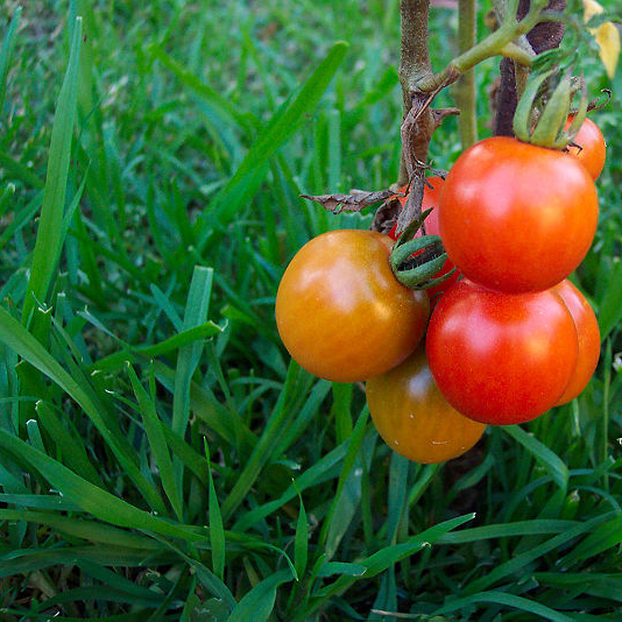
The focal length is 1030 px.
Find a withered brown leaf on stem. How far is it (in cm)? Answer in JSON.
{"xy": [351, 199], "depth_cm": 27.8}
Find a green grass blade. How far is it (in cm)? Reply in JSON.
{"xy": [54, 186], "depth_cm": 32.2}
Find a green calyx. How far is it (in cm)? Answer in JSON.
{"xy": [418, 258], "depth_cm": 27.2}
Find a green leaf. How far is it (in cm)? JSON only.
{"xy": [268, 148], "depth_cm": 37.2}
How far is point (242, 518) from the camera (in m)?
0.333
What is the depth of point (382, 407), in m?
0.291
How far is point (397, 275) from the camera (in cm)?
26.8
